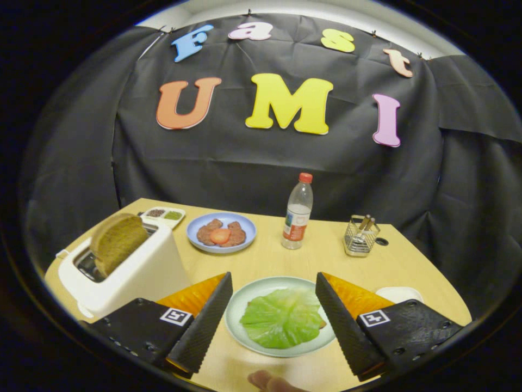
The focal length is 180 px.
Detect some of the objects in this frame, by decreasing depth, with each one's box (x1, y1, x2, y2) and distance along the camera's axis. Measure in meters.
yellow letter: [245, 74, 333, 134], 0.629 m
orange letter: [156, 77, 221, 129], 0.586 m
blue plate: [187, 212, 257, 254], 0.536 m
cooked meat patty: [220, 222, 246, 247], 0.466 m
cooked meat patty: [197, 219, 223, 246], 0.458 m
metal wire basket: [343, 215, 380, 257], 0.453 m
tomato slice: [210, 228, 231, 244], 0.443 m
plastic bottle: [282, 173, 313, 249], 0.429 m
light green plate: [225, 276, 335, 357], 0.229 m
green lettuce leaf: [240, 289, 325, 349], 0.202 m

